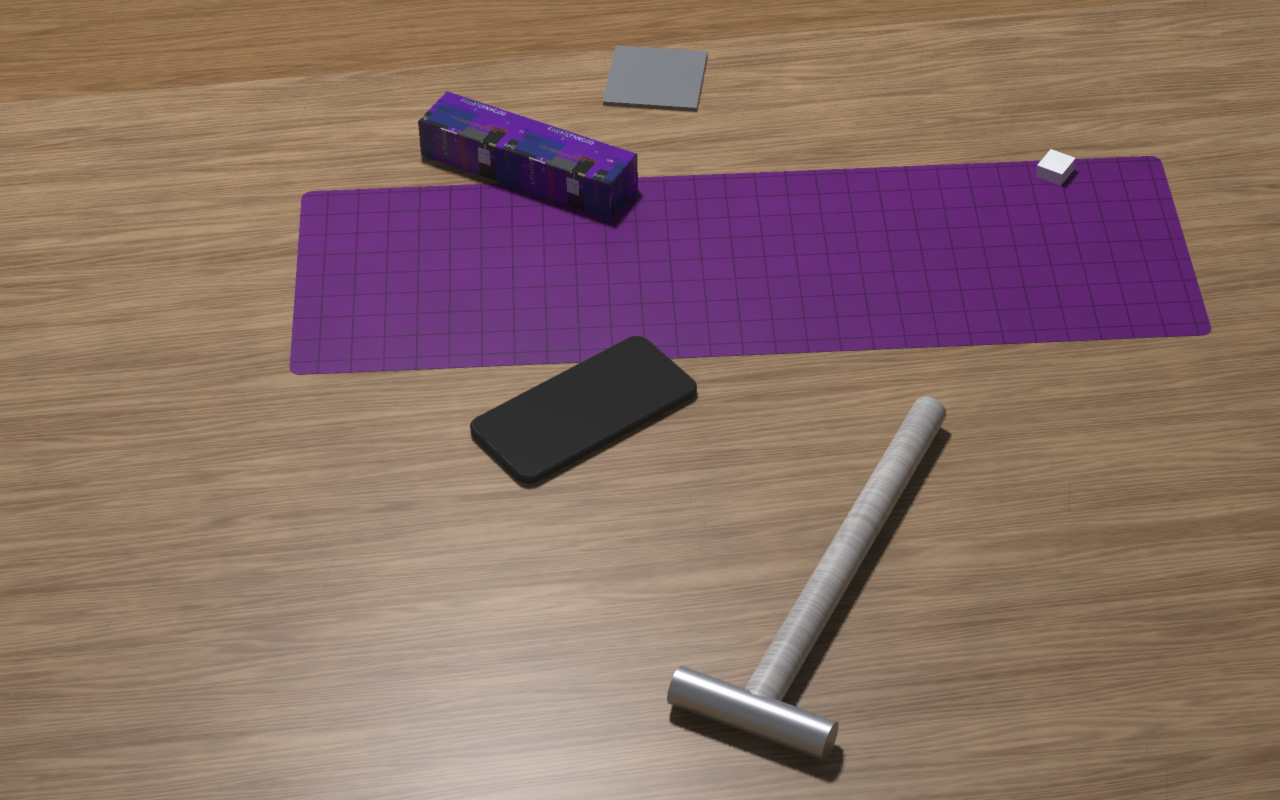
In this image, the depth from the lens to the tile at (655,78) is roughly 7.4 ft.
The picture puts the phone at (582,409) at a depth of 6.4 ft.
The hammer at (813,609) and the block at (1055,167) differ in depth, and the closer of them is the hammer.
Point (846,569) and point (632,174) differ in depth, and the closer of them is point (846,569).
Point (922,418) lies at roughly 6.3 ft from the camera.
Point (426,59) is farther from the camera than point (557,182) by 4.8 ft.
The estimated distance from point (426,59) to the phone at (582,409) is 5.6 ft.
